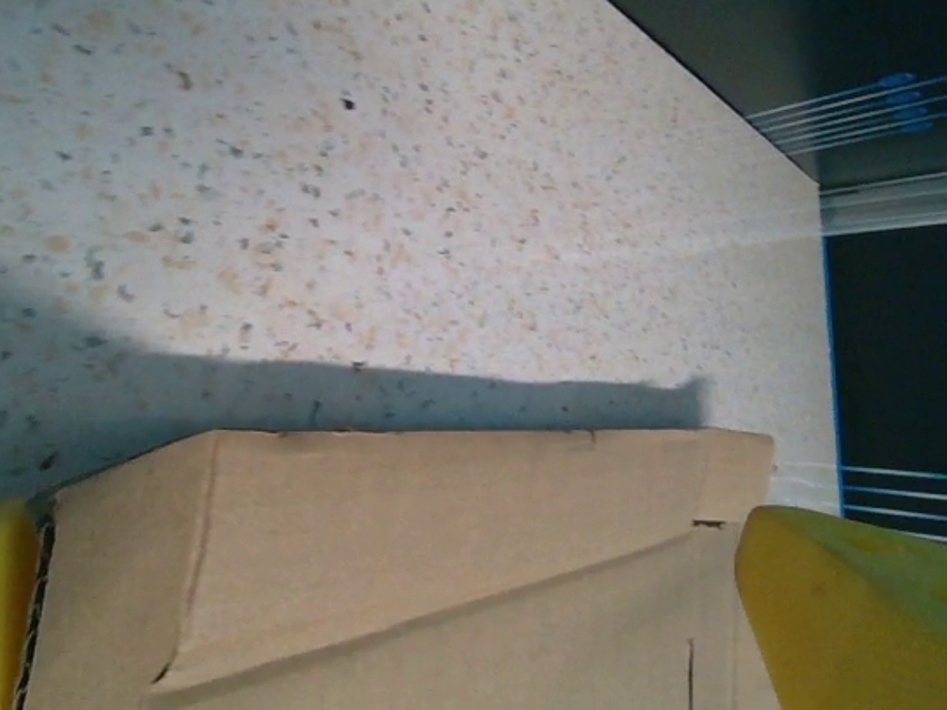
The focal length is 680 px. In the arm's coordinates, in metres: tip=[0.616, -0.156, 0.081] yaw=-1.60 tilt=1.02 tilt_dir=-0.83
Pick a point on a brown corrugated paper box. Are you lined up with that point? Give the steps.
Brown corrugated paper box: at (237, 569)
Where the gripper would land if lowered straight down: (194, 502)
Error right in the picture ≈ 0.010 m
Error up in the picture ≈ -0.015 m
Picture right, in the arm's axes = (cos(yaw), sin(yaw)) = (cos(-1.60), sin(-1.60)) = (-0.029, -1.000)
Picture up, in the arm's axes = (-sin(yaw), cos(yaw)) = (1.000, -0.029)
Move = error right * picture right + error up * picture up = 0.010 * (-0.029, -1.000) + (-0.015) * (1.000, -0.029) = (-0.015, -0.010) m
New position = tip + move = (0.616, -0.156) + (-0.015, -0.010) = (0.601, -0.166) m
Distance to move = sqrt((-0.015)^2 + (-0.010)^2) = 0.018 m
Lined up (within 0.02 m)? 0.018 < 0.02, so yes
